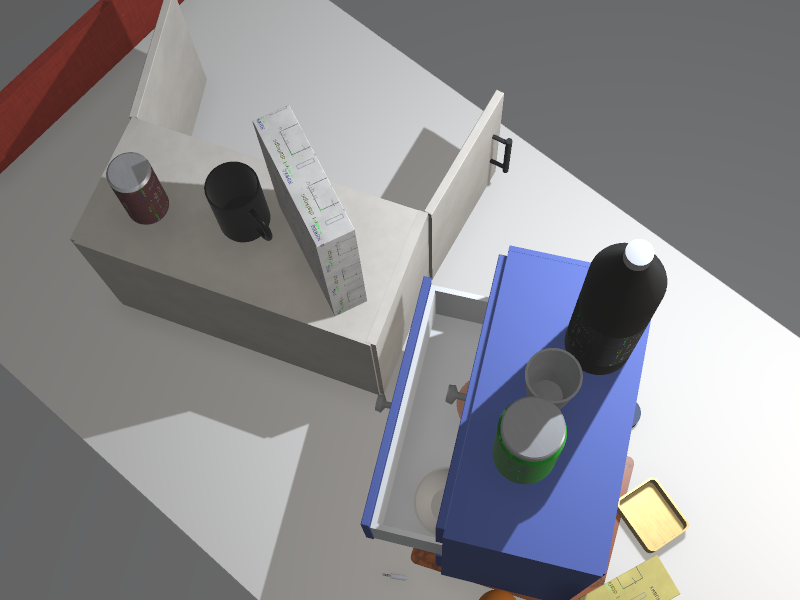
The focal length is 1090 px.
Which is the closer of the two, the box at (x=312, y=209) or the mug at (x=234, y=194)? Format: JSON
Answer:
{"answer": "box"}
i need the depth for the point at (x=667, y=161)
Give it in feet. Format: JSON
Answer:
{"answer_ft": 9.3}
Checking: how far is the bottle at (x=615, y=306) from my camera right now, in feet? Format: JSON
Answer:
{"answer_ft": 3.9}
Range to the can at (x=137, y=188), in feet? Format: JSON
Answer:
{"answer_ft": 5.2}
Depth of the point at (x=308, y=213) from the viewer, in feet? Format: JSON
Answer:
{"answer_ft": 4.5}
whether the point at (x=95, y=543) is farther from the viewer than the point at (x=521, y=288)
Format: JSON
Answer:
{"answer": true}
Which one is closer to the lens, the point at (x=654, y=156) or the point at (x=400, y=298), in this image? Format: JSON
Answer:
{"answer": "point at (x=400, y=298)"}
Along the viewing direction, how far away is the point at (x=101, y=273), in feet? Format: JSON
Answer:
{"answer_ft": 5.9}
